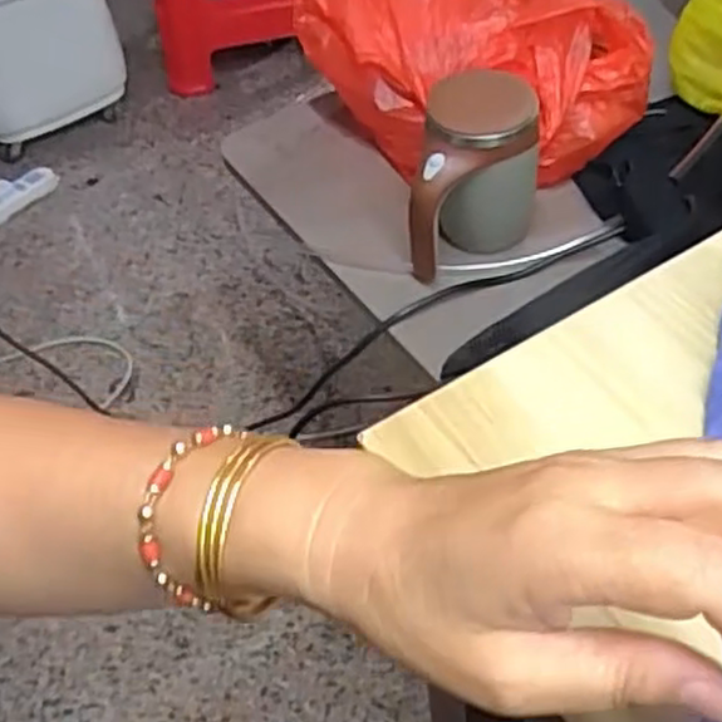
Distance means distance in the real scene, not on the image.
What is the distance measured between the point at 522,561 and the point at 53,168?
172.6 cm

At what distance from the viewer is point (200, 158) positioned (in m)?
1.697

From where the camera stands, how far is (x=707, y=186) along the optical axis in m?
0.699

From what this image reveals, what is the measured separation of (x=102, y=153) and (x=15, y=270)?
328 mm

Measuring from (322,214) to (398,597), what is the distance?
0.598 meters

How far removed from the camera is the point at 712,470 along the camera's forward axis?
0.218m

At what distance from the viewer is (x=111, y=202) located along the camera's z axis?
1.690 meters

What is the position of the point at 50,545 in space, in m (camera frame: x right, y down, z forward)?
(-0.105, 0.062, 0.321)

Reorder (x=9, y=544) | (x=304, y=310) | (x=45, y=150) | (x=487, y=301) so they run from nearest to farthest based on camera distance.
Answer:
1. (x=9, y=544)
2. (x=487, y=301)
3. (x=304, y=310)
4. (x=45, y=150)

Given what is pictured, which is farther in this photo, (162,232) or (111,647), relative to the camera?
(162,232)

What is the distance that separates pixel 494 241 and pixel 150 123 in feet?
3.980

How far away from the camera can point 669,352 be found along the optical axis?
0.446m

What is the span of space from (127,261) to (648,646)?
1.468m

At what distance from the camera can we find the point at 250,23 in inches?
70.01

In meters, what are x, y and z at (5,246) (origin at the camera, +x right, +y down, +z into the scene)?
(-0.625, -0.206, 1.611)

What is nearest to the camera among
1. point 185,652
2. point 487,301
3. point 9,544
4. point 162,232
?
point 9,544

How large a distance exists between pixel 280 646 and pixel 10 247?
90.4 centimetres

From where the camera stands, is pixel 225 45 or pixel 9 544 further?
pixel 225 45

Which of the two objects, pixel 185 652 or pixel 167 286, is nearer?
pixel 185 652

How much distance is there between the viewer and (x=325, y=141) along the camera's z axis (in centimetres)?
88.5

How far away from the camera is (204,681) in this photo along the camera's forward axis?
1.108 m

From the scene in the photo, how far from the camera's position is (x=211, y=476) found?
12.12 inches

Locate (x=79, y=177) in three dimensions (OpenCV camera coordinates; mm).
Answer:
(-544, -360, 1743)
